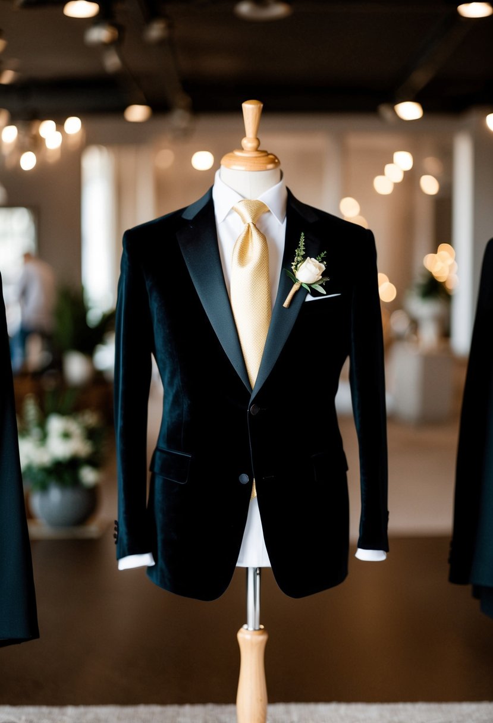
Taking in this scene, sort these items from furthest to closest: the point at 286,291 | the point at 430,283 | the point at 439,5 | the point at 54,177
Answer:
the point at 54,177 > the point at 430,283 > the point at 439,5 > the point at 286,291

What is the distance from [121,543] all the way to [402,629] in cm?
157

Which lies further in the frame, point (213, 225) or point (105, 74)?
point (105, 74)

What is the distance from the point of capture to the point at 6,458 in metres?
1.70

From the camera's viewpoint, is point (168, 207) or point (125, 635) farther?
point (168, 207)

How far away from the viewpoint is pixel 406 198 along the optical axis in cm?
1052

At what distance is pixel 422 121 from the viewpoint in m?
9.83

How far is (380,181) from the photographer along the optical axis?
1031 cm

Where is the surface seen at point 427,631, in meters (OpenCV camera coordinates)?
(0.67, 0.99, 2.89)

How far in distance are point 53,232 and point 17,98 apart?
1.78 m

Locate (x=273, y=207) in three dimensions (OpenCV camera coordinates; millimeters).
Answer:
(59, -341, 1737)

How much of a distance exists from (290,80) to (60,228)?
3500 millimetres

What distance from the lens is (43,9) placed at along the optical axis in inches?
254

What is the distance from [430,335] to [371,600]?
5.74 metres

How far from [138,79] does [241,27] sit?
2.04 meters

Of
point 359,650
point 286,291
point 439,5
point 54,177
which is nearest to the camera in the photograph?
point 286,291

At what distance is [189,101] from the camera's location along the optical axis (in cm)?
905

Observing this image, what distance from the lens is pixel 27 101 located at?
895 cm

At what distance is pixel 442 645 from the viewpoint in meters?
2.76

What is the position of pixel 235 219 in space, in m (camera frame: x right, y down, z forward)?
(-0.03, -0.32, 1.75)

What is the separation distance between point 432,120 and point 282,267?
892 cm

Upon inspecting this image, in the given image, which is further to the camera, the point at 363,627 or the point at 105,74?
the point at 105,74

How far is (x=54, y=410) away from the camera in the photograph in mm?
4488
